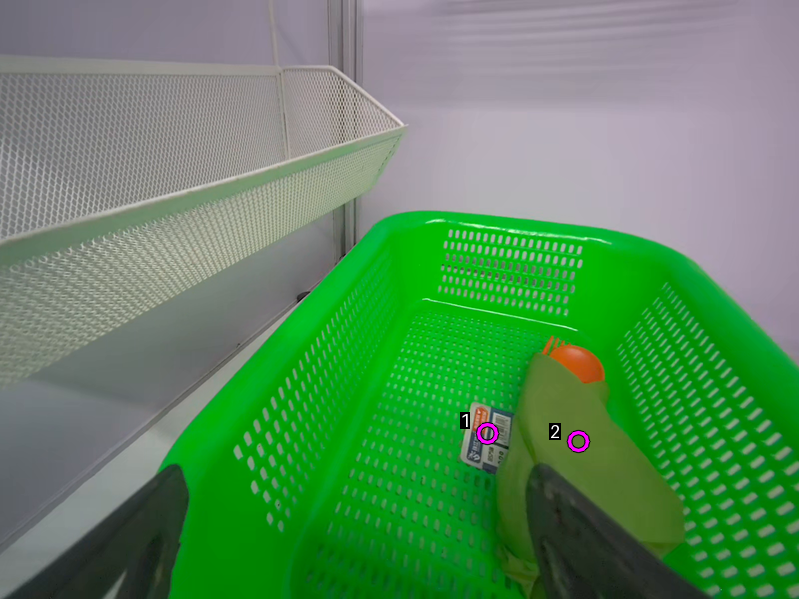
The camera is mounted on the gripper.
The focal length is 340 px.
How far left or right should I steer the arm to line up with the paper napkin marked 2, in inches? Right: 5.5 in.
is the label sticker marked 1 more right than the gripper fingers Yes.
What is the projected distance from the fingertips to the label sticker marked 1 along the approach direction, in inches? 4.8 in.
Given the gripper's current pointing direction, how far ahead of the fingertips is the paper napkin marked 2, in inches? 3.5 in.
